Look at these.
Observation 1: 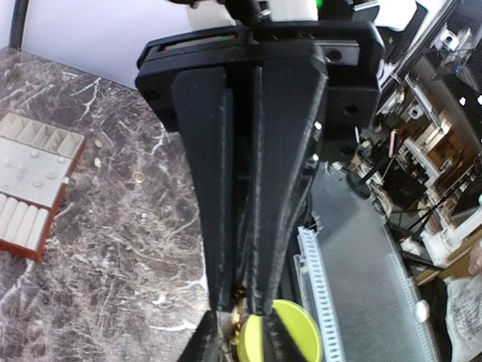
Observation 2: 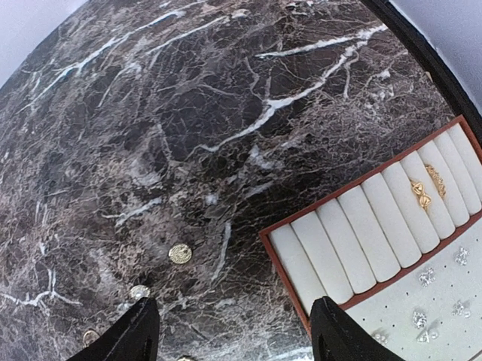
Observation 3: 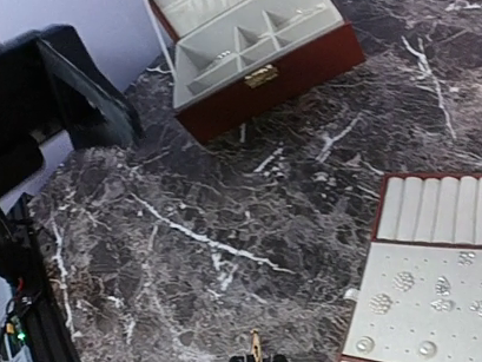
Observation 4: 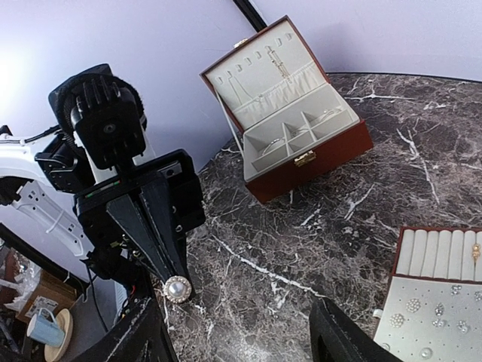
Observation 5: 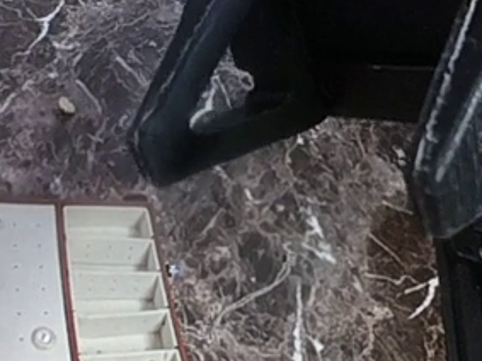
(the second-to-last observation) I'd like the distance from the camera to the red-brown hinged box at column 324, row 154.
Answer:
About 0.404 metres.
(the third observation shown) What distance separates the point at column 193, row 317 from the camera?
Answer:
It's about 0.371 metres away.
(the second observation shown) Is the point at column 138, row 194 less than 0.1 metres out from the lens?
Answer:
no
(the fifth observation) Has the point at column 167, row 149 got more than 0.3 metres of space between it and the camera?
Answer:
no
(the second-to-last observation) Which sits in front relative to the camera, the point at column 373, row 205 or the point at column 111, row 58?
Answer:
That would be the point at column 373, row 205.
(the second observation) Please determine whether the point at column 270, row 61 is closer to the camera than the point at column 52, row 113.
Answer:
yes
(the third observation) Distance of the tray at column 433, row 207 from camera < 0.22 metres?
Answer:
no
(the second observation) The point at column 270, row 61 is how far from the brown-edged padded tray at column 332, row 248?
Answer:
That's roughly 0.142 metres.
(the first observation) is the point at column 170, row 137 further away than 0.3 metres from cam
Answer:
yes
